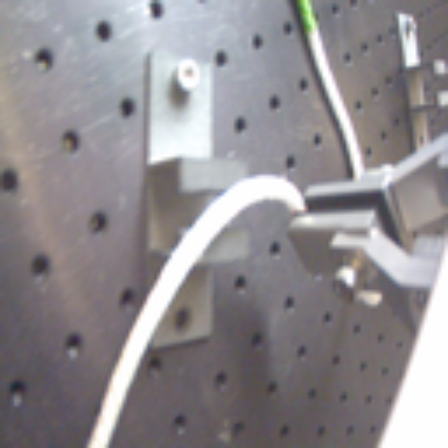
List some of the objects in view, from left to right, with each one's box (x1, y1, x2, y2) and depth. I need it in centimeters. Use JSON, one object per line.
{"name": "gray metal bracket", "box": [147, 52, 248, 346], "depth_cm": 11.4}
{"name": "gray metal bracket", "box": [396, 14, 448, 150], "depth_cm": 26.1}

